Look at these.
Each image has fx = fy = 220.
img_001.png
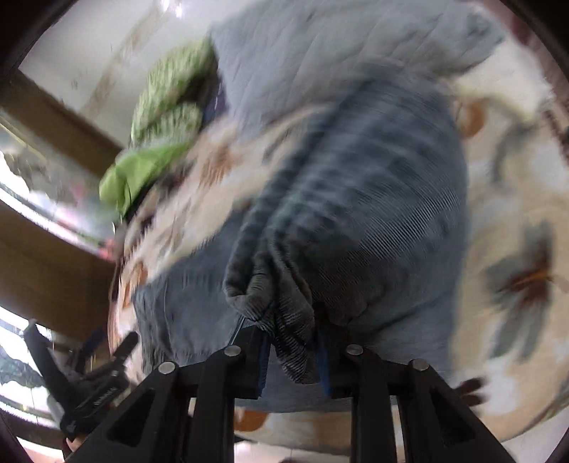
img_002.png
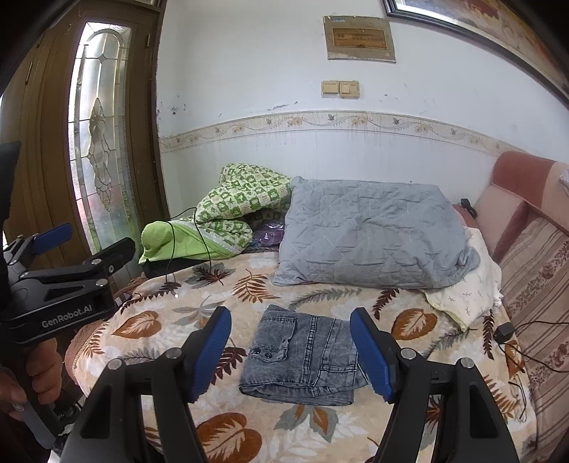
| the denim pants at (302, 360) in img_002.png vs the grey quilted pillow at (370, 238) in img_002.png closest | the denim pants |
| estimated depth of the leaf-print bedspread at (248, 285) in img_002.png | 67cm |
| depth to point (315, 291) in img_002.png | 65cm |
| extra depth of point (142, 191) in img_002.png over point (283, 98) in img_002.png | 14cm |
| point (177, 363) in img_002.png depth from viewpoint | 7cm |
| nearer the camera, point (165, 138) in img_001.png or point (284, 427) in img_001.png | point (284, 427) in img_001.png |
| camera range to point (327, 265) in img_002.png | 64cm |
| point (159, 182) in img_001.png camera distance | 52cm |
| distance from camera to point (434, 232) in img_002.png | 56cm |
